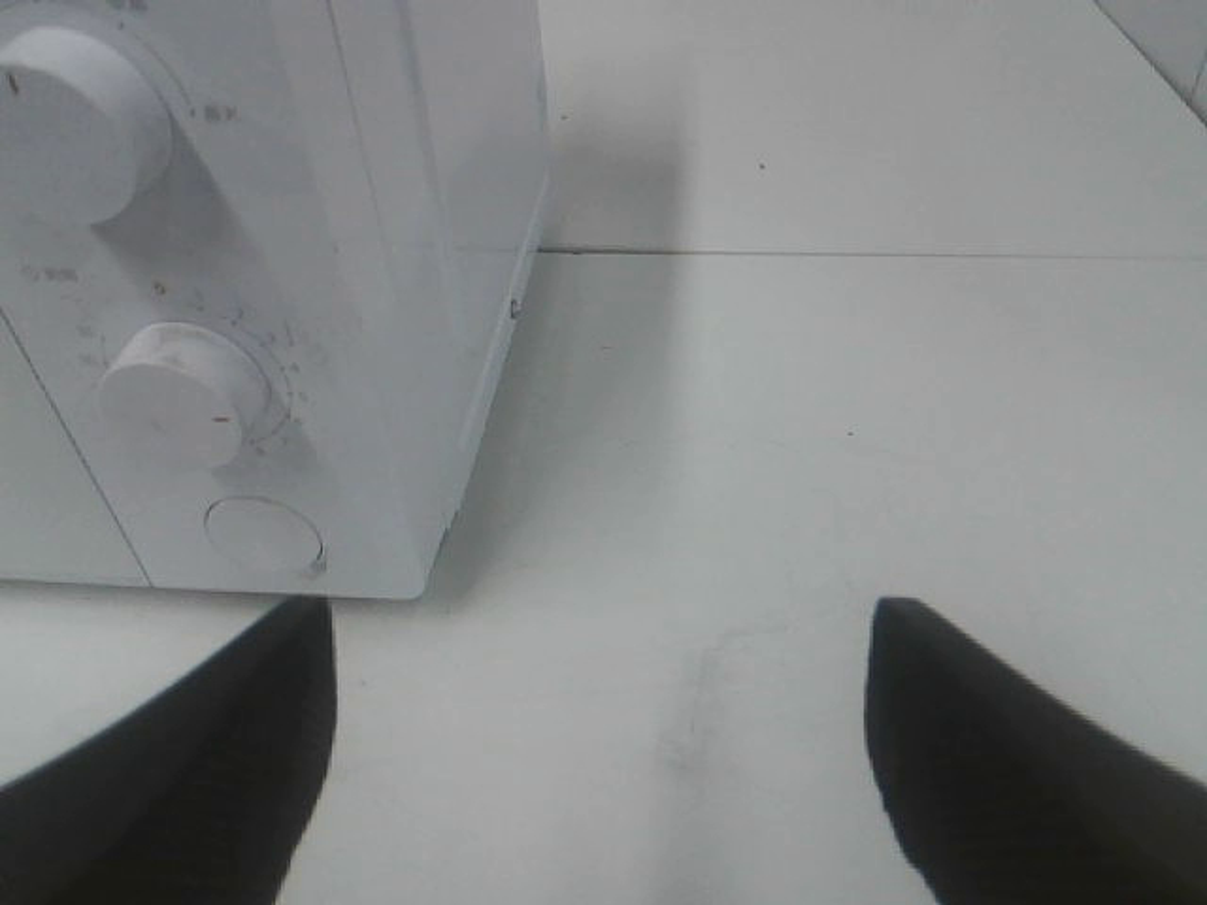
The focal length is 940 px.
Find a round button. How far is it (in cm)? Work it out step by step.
Location: (261, 536)
Edges: (208, 535), (319, 535)
Size in pixels = 319 - 208 = 111 px
Physical size ≈ 3.5 cm
Distance = focal length * physical size / size in pixels = 940 * 3.5 / 111 = 29.6 cm
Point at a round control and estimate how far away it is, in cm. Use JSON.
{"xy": [185, 394], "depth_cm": 23.4}
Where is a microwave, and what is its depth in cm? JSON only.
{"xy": [274, 202], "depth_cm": 21.5}
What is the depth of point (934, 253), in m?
0.481
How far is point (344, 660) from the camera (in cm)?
30.5
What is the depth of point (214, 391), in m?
0.233
